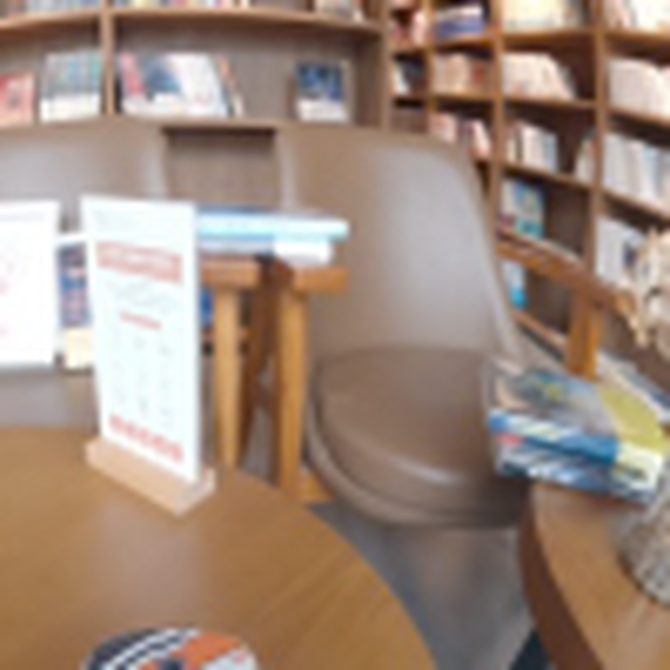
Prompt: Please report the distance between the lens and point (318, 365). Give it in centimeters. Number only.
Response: 94.5

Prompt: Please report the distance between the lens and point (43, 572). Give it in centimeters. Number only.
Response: 30.9

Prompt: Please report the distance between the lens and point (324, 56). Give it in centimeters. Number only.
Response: 195.9

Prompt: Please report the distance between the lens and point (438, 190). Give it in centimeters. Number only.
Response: 112.3

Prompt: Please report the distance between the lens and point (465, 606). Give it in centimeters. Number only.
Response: 110.0

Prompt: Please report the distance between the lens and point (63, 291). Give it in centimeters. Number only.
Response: 85.1

